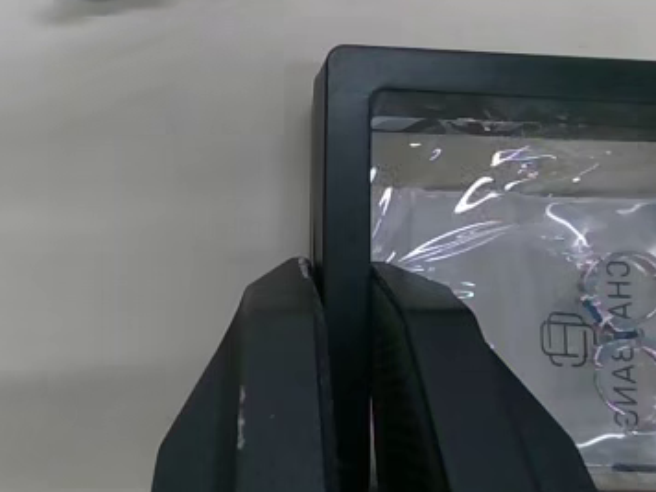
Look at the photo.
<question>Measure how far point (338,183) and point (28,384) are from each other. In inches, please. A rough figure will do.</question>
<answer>2</answer>
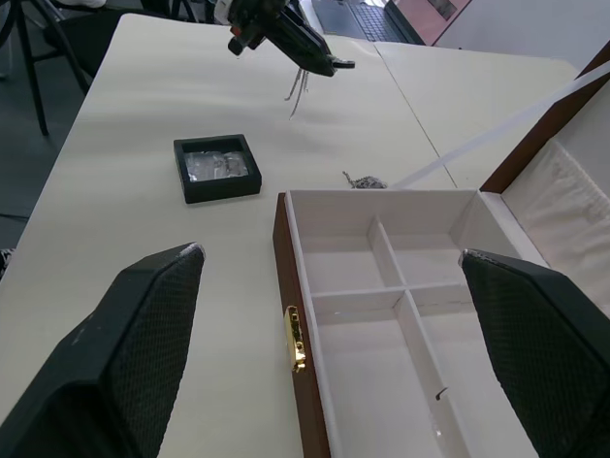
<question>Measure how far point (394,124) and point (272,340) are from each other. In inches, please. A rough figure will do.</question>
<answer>13</answer>
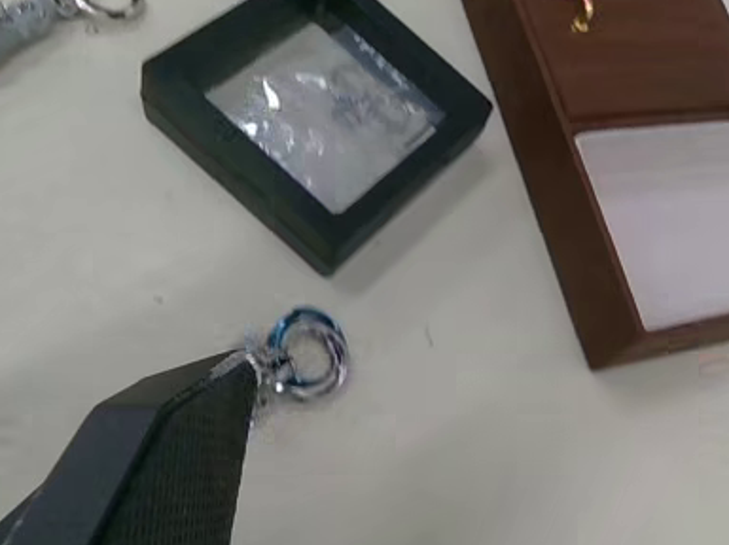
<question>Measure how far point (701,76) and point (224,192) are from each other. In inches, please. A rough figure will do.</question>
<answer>6</answer>
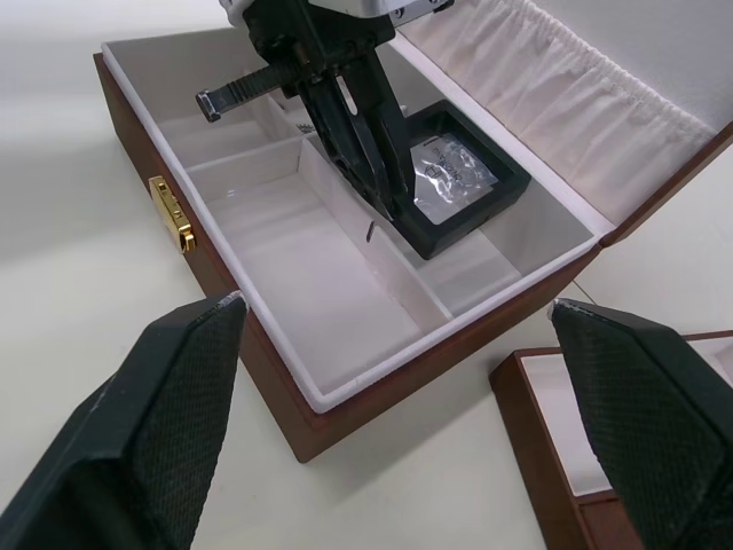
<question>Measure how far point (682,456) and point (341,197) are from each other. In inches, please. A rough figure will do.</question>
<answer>8</answer>
